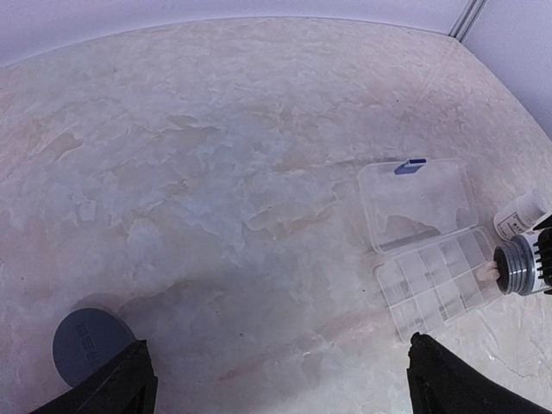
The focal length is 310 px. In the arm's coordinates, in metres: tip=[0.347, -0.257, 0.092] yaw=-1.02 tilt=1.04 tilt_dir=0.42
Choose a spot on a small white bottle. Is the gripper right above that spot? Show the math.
Small white bottle: at (522, 213)
Where the gripper would land: (250, 368)
Gap right in the image ≈ 0.250 m
Gap up in the image ≈ 0.105 m
Image right, in the arm's axes = (cos(yaw), sin(yaw)) = (cos(-1.02), sin(-1.02)) = (0.523, -0.852)
Image up, in the arm's axes = (-sin(yaw), cos(yaw)) = (0.852, 0.523)
Move = gap right * image right + gap up * image up = 0.250 * (0.523, -0.852) + 0.105 * (0.852, 0.523) = (0.220, -0.158) m
Goal = tip + move = (0.347, -0.257) + (0.220, -0.158) = (0.567, -0.415) m
Distance to move = sqrt(0.220^2 + (-0.158)^2) = 0.271 m
Lined up (within 0.02 m)? 0.271 >= 0.02, so no
